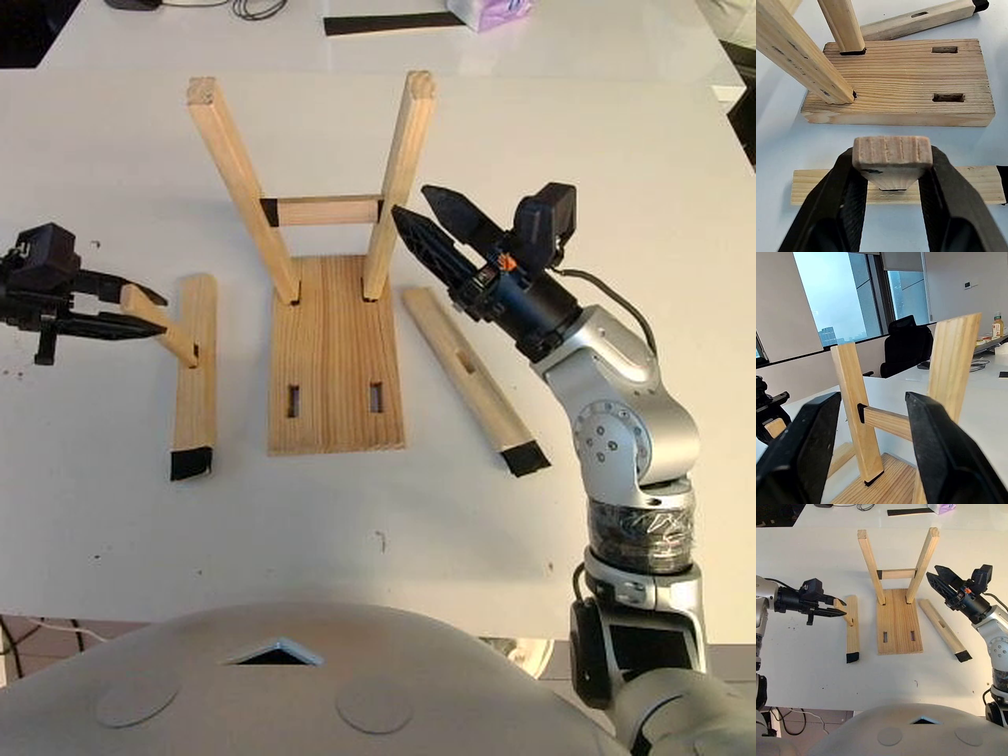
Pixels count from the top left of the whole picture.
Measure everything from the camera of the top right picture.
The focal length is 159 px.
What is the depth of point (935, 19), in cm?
26.6
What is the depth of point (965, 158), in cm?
16.9
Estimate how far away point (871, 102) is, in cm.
18.8
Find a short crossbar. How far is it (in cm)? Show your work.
Location: (892, 153)
Edges: (852, 163), (932, 161)
Size in pixels = √((932 − 852)² + (163 − 161)²) = 80 px
Real size ≈ 3.3 cm
Depth = focal length × real size ÷ size in pixels = 159 × 3.3 ÷ 80 = 6.6 cm
